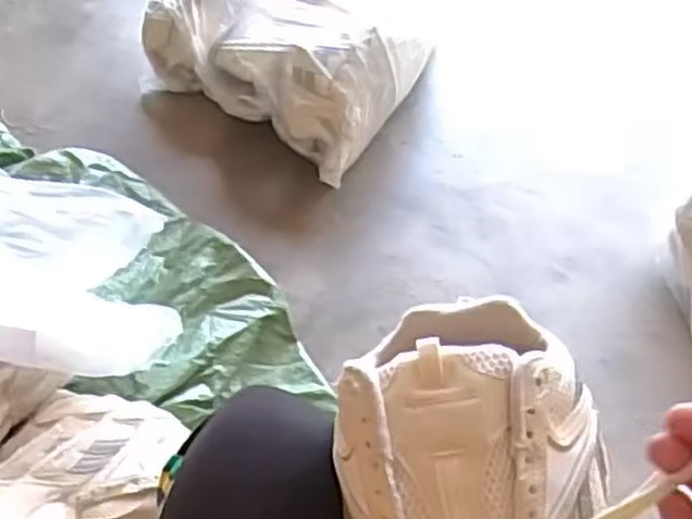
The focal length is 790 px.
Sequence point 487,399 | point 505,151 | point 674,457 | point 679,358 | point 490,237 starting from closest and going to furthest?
1. point 674,457
2. point 487,399
3. point 679,358
4. point 490,237
5. point 505,151

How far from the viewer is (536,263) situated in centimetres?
108.6

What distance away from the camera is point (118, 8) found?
1.567 metres

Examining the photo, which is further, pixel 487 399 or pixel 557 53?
pixel 557 53

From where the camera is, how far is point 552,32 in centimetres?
150.4

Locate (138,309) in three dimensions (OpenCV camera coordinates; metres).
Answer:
(-0.242, 0.058, 0.906)

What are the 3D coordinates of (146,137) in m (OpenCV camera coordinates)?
(-0.327, -0.200, 1.272)

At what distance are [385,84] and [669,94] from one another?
48.1 centimetres

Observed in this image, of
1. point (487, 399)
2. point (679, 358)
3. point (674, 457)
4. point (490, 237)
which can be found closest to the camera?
point (674, 457)

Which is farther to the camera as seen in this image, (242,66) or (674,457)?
(242,66)

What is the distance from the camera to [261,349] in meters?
0.971

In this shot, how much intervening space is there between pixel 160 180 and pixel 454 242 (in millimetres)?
453

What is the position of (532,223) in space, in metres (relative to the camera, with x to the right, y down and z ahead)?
(0.257, -0.050, 1.122)

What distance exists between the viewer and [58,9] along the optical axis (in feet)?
5.147

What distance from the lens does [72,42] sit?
149.4 cm

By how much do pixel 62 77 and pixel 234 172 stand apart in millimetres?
454

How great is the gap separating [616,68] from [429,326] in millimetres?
1102

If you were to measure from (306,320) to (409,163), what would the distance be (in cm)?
32.8

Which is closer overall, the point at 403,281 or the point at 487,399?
the point at 487,399

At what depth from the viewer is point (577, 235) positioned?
1110 millimetres

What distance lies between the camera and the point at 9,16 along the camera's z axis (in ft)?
5.106

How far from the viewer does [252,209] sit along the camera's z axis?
1.159 m

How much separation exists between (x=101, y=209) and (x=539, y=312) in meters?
0.568
